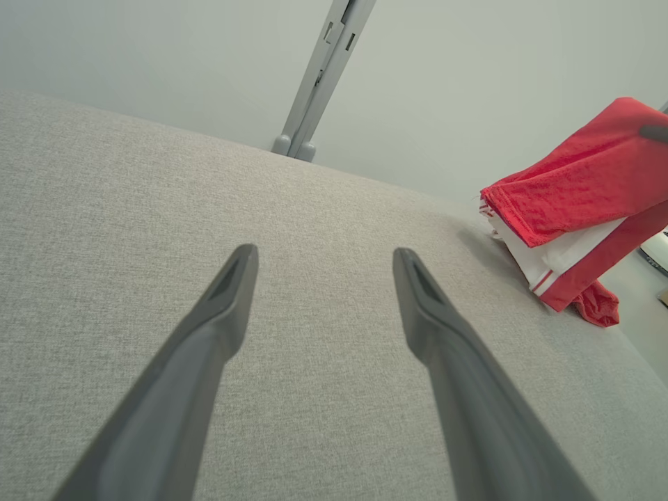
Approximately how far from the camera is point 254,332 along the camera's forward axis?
23.4 centimetres

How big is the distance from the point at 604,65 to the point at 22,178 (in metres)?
1.235

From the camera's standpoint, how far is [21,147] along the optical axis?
0.253 m

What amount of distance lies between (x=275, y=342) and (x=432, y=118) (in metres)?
0.818

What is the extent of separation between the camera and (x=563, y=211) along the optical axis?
413 mm

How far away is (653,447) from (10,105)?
2.537 ft

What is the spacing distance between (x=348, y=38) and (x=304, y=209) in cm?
52.0

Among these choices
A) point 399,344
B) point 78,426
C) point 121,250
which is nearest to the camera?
point 78,426

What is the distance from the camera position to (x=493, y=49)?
78.8 centimetres

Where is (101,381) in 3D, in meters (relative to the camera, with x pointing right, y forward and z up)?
(-0.124, 0.173, -0.070)

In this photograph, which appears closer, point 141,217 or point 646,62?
point 141,217

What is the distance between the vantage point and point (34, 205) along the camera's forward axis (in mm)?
221

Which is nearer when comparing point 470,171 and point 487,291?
point 487,291

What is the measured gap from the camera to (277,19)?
62.7cm

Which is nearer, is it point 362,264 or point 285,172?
point 362,264

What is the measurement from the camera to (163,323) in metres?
0.209

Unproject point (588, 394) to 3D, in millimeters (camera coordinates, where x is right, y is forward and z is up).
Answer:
(281, 385, -159)

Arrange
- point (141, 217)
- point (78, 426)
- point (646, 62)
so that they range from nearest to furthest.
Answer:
point (78, 426), point (141, 217), point (646, 62)

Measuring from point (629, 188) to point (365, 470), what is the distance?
407 mm

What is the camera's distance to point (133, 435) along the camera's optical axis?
5.2cm

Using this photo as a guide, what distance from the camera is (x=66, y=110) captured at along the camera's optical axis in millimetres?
321

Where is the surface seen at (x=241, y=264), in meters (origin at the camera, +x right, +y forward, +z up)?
(-0.026, 0.093, -0.004)

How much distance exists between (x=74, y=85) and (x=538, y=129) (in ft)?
3.790
